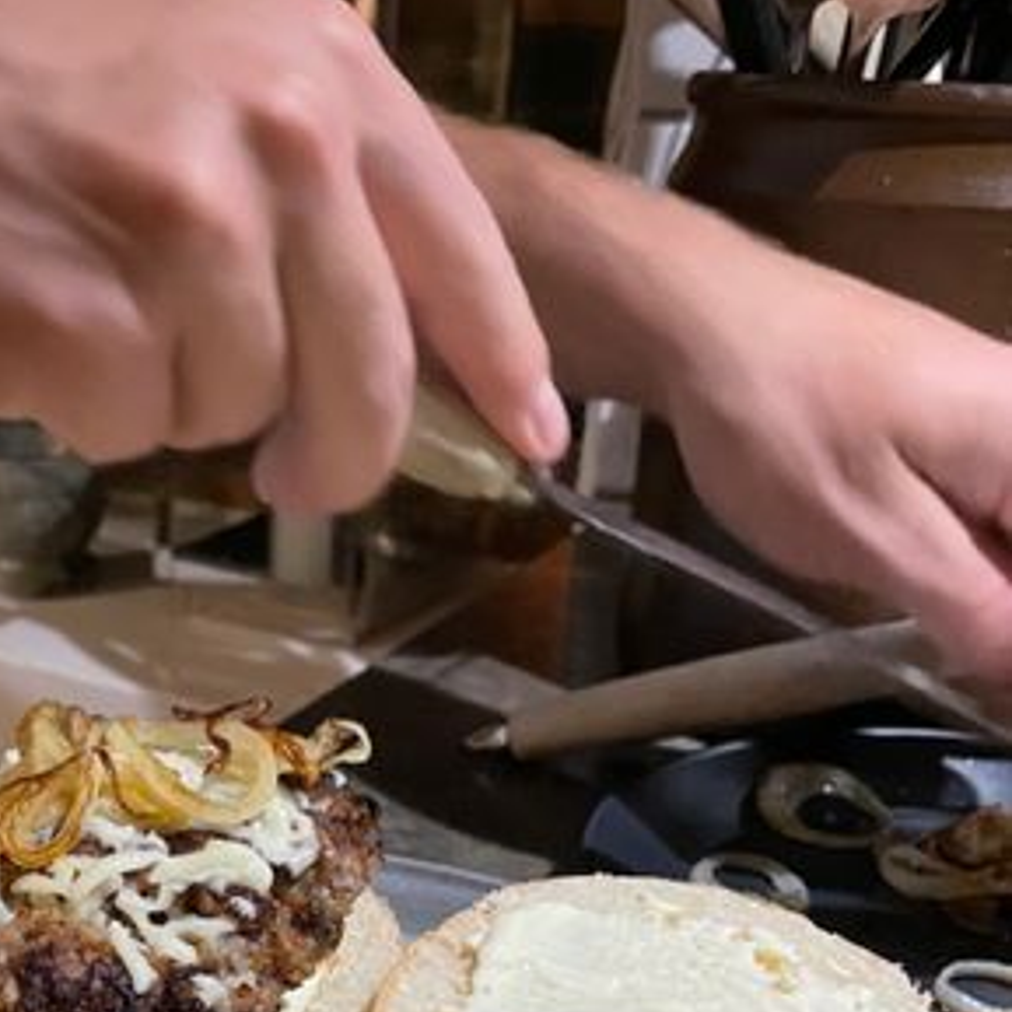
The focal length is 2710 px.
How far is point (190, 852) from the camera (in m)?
0.498
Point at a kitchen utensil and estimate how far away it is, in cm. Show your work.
Location: (702, 695)
Edge pixels: (470, 744), (915, 653)
Size in pixels = √((915 − 470)² + (744 − 653)²) = 454 px
Physical size ≈ 10.3 cm
Depth = focal length × physical size / size in pixels = 2710 × 10.3 / 454 = 61.5 cm
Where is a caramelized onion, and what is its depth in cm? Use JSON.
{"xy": [152, 772], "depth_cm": 50.5}
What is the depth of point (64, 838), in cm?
49.0
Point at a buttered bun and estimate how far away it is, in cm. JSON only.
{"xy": [120, 954], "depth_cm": 47.8}
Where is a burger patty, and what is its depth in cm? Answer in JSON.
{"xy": [85, 982], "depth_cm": 47.4}
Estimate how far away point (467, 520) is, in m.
0.806
